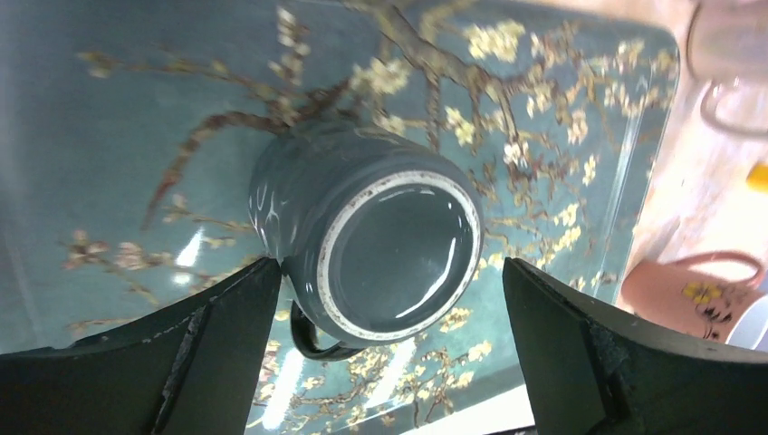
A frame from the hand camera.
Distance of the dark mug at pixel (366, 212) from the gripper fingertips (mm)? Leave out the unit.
27
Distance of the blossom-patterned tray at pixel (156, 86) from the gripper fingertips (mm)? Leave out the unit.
129
